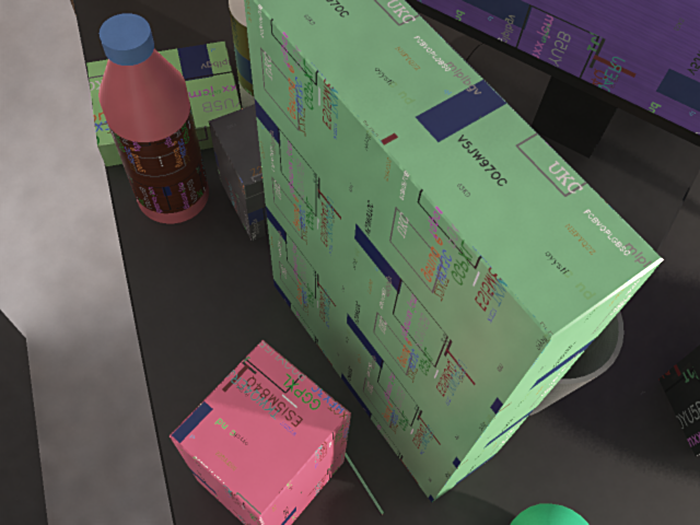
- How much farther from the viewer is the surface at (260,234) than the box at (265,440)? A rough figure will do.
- 18cm
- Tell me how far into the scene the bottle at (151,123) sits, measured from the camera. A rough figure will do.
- 48cm
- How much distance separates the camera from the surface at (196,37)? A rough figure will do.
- 68cm
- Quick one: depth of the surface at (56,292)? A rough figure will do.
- 145cm
